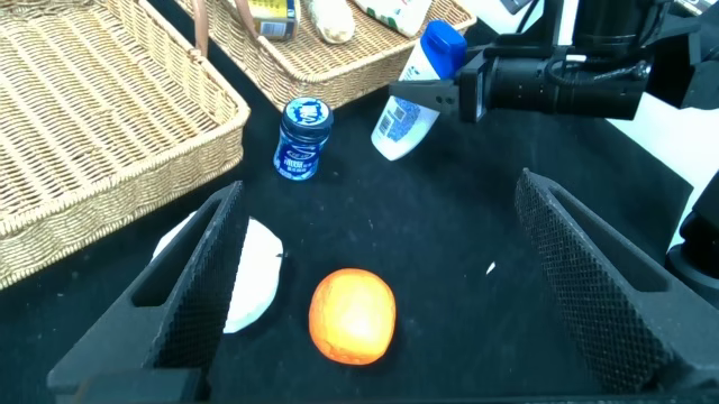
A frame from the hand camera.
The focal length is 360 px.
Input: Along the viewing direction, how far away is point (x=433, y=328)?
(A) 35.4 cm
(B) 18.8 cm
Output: A
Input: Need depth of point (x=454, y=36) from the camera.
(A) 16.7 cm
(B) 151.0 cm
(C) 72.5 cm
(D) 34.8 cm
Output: D
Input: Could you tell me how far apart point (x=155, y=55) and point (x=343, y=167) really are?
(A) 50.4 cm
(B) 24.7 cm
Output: B
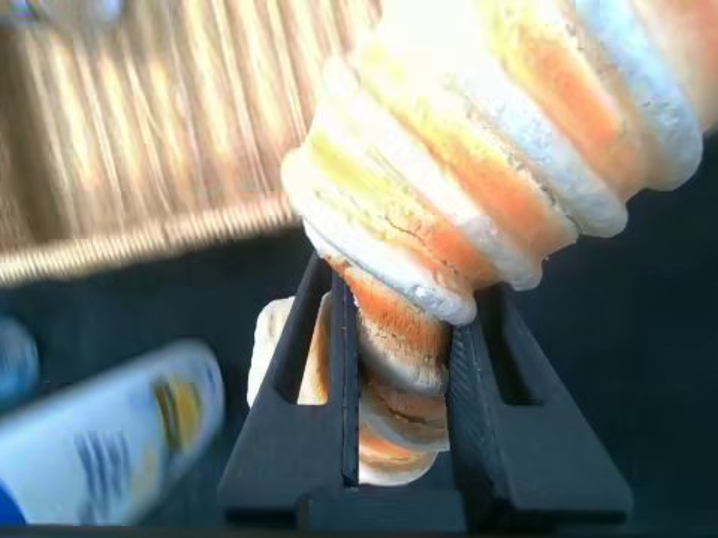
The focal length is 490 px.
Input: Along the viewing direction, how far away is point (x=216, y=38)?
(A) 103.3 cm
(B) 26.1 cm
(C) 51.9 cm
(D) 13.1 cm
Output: B
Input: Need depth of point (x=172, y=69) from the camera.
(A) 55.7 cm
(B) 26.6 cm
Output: B
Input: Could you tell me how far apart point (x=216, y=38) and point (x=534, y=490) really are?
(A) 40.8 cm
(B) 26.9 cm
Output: B
